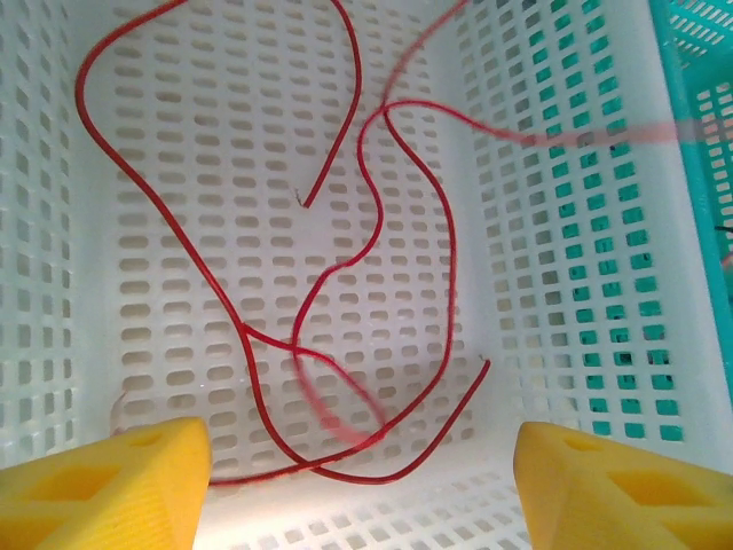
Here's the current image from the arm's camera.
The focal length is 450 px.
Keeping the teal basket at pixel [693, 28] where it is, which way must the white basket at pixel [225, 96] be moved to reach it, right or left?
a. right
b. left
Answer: a
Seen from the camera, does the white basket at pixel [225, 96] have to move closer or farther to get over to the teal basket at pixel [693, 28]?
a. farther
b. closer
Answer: a
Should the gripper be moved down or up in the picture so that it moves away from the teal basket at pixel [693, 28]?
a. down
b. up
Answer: a
